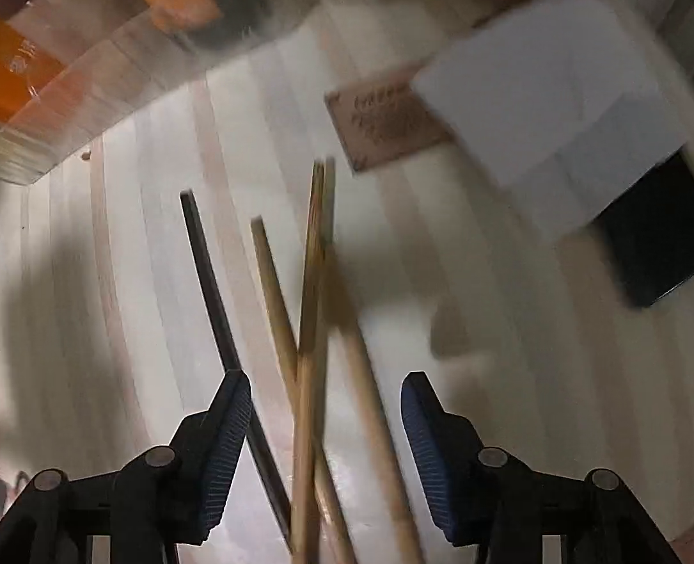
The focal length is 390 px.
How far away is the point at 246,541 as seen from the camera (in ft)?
0.513

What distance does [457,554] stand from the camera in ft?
0.468

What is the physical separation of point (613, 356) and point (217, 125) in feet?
0.740

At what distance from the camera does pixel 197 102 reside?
0.193m

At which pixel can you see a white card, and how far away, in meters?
(552, 102), 0.141 meters

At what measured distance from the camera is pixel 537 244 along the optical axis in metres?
0.158

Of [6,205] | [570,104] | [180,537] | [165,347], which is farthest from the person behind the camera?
[6,205]

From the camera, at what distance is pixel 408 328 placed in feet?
0.529

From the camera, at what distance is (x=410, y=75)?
176mm

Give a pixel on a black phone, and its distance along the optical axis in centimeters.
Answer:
[660,230], 14.2 centimeters

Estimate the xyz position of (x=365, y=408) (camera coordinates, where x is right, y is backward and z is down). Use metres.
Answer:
(0.008, -0.158, 0.052)

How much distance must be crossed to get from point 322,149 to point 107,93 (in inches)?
5.00

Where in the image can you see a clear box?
[119, 75]

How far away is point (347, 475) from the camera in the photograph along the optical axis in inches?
6.12

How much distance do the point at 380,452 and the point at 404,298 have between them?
0.066 meters

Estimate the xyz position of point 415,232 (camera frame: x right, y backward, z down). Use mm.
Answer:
(29, -166, -21)

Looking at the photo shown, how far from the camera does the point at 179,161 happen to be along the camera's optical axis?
0.189 meters

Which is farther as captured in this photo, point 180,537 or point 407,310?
point 407,310

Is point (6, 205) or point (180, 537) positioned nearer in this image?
point (180, 537)

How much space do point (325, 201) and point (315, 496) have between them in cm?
13.2
